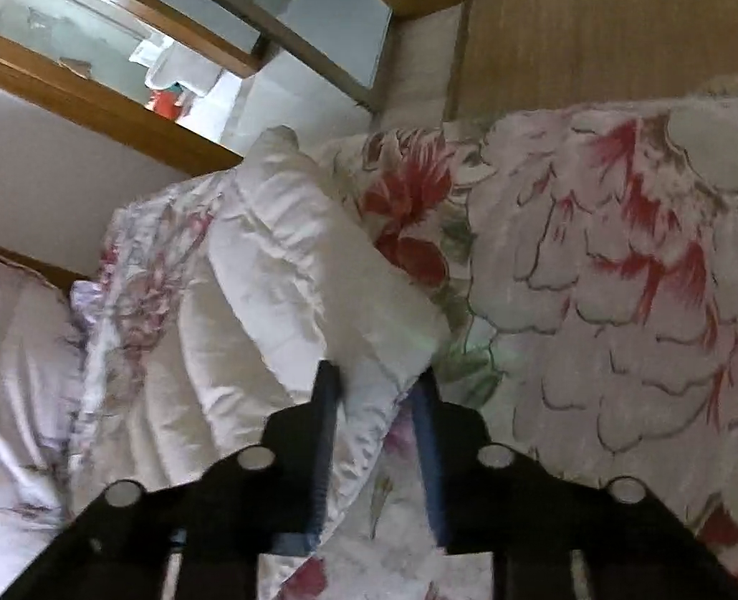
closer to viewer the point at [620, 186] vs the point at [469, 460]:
The point at [469, 460]
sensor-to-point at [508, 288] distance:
12.0 centimetres
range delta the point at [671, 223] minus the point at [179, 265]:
-16.0 centimetres
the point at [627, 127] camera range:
10.3 centimetres
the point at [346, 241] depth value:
13.5 centimetres
